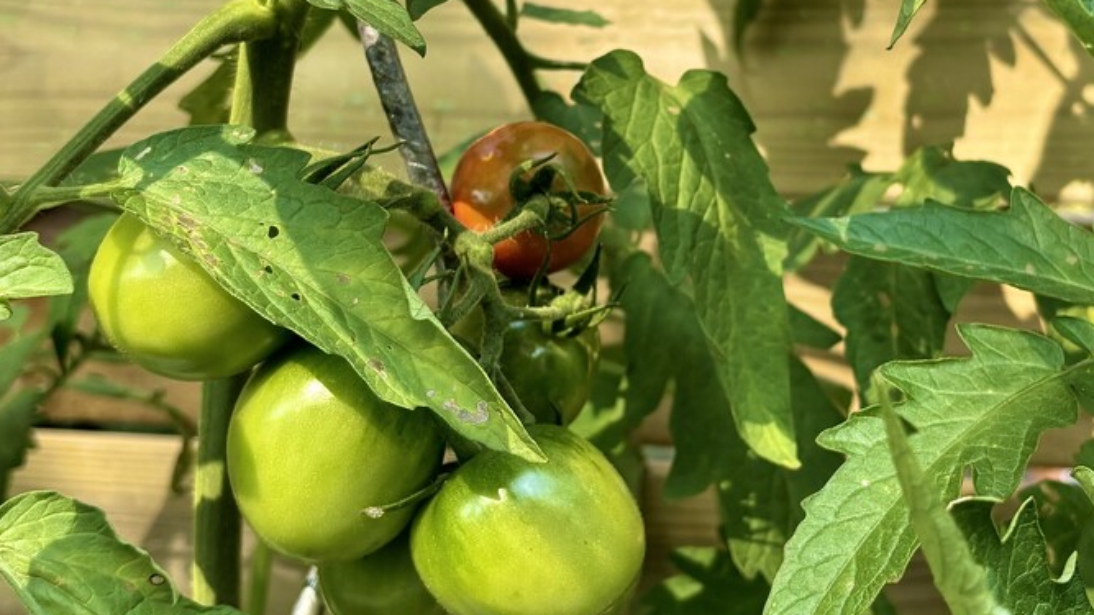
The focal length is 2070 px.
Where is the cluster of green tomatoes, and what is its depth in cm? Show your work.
Location: (396, 455)
Edge pixels: (107, 238), (637, 569)
Size in pixels = sqrt((637 - 107)^2 + (569 - 238)^2) = 625 px
Real size ≈ 15.0 cm
Depth = focal length * real size / size in pixels = 2070 * 15.0 / 625 = 49.7 cm
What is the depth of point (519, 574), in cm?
48.5
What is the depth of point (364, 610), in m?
0.552
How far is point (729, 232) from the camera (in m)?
0.560
